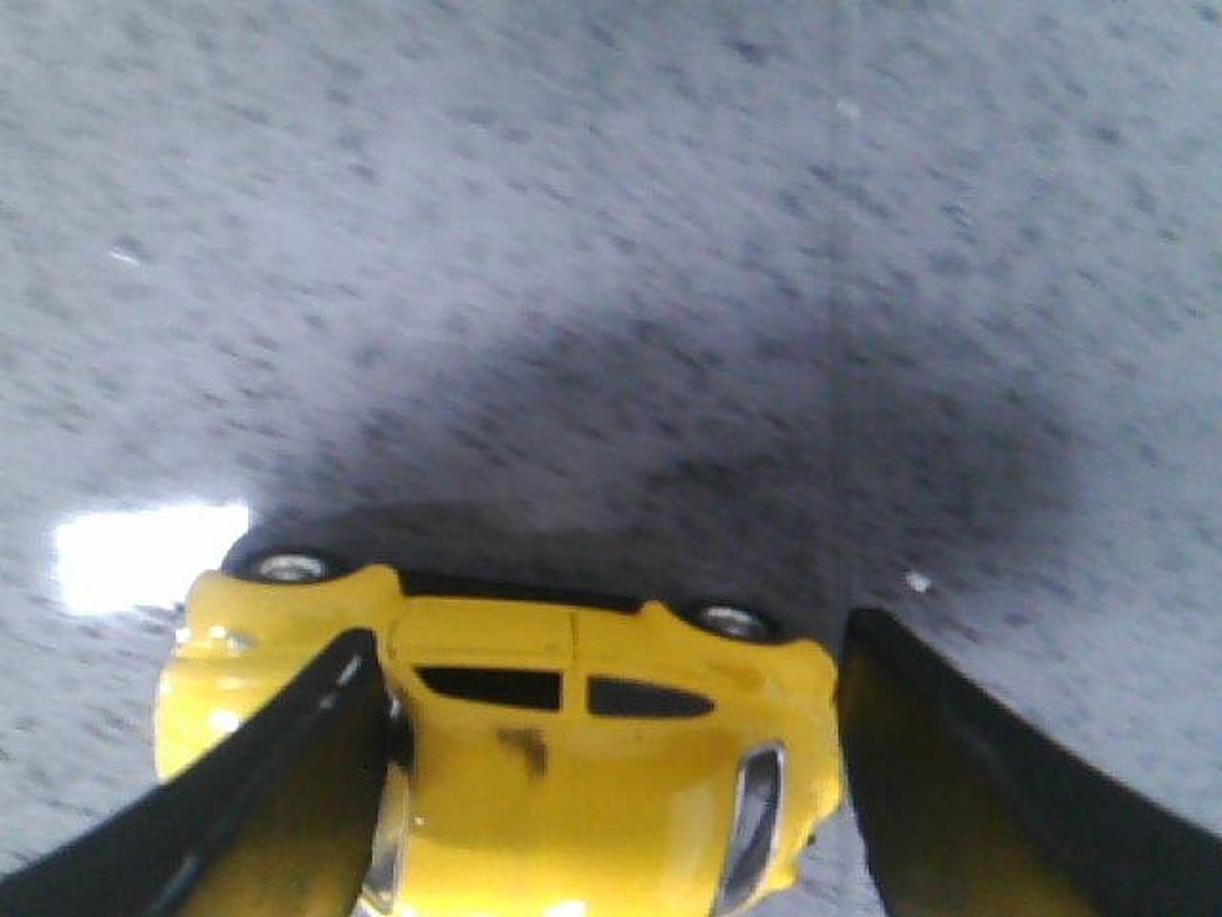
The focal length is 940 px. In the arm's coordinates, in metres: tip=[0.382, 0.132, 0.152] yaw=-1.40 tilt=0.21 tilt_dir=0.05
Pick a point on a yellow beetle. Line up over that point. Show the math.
Yellow beetle: at (617, 755)
Where the gripper would land: (629, 691)
Offset right in the picture: about -0.002 m
Offset up in the picture: about -0.005 m
Picture right, in the arm's axes = (cos(yaw), sin(yaw)) = (cos(-1.40), sin(-1.40)) = (0.170, -0.985)
Picture up, in the arm's axes = (-sin(yaw), cos(yaw)) = (0.985, 0.170)
Move = offset right * picture right + offset up * picture up = -0.002 * (0.170, -0.985) + (-0.005) * (0.985, 0.170) = (-0.005, 0.001) m
New position = tip + move = (0.382, 0.132) + (-0.005, 0.001) = (0.377, 0.133) m
Length of the move = sqrt((-0.005)^2 + 0.001^2) = 0.005 m
Lined up before moving (within 0.02 m)? 0.005 < 0.02, so yes
